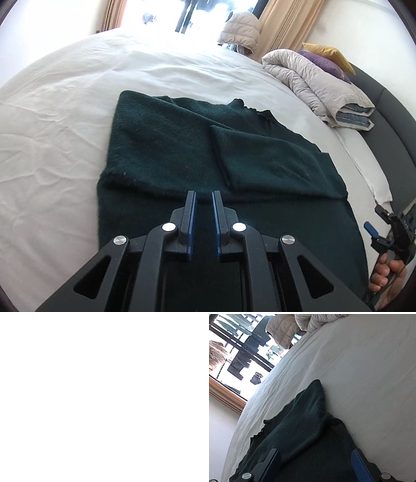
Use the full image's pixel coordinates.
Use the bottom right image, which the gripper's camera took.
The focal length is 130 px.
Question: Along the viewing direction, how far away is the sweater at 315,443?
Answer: ~192 mm.

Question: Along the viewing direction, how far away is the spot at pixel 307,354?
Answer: ~625 mm.

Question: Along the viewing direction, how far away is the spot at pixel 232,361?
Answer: ~3212 mm.

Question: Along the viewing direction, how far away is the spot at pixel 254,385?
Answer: ~3686 mm.

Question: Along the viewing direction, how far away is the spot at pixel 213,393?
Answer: ~2052 mm.

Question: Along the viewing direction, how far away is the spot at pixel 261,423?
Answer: ~501 mm.

